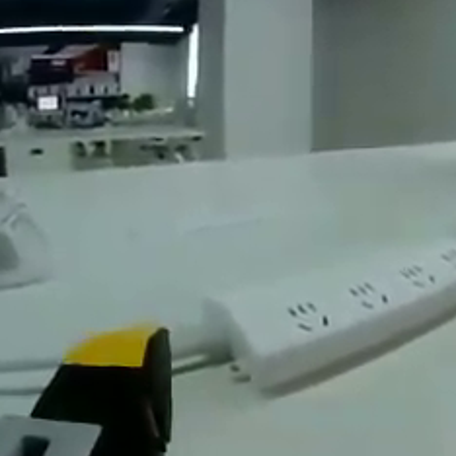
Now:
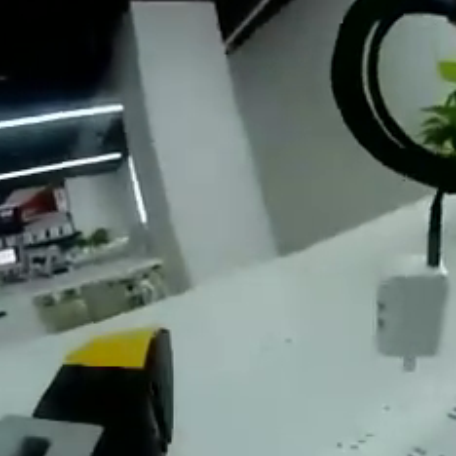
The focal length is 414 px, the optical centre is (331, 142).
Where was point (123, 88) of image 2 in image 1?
out of view
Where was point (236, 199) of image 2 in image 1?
[287, 96]
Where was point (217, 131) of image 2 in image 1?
[286, 27]
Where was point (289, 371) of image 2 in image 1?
[319, 221]
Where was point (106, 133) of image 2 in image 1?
[174, 6]
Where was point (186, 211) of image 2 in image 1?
[237, 94]
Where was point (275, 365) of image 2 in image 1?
[308, 216]
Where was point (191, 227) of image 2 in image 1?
[239, 110]
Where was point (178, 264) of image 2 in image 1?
[216, 142]
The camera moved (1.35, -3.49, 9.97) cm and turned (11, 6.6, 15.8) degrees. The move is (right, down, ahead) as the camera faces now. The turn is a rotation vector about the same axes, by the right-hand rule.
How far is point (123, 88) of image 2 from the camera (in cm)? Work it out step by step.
In image 1: out of view, so can't triangulate
Depth by eye ≈ 321.8 cm
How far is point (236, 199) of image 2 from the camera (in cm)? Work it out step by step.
In image 1: (287, 96)
Lens distortion: small
Corrected for the turn = (287, 96) rotated by (-11, -6.6, -15.8) degrees = (238, 195)
Disparity in y = 195 - 199 = -4 px, too small to triangulate
Depth by eye ≈ 321.1 cm
